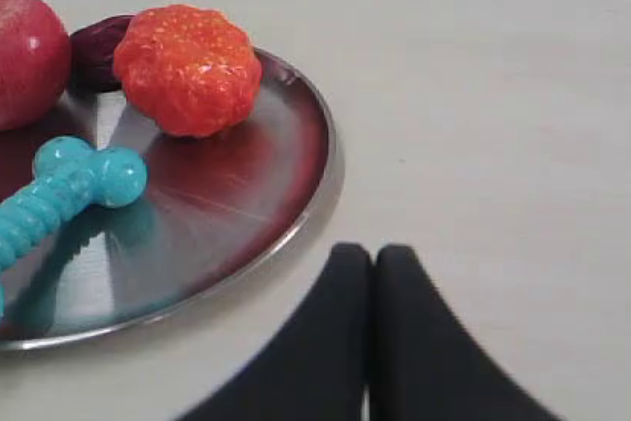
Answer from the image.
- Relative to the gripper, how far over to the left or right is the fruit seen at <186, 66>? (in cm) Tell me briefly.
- Maybe 9.0 cm to the left.
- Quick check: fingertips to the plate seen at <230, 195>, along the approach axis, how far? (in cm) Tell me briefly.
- Approximately 25.5 cm.
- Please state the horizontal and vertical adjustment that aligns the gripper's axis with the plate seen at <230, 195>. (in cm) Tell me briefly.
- Go 6.5 cm to the left and 10.6 cm down.
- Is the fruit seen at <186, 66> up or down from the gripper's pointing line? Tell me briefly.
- It's down.
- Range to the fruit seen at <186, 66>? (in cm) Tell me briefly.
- Depth: 40.7 cm.
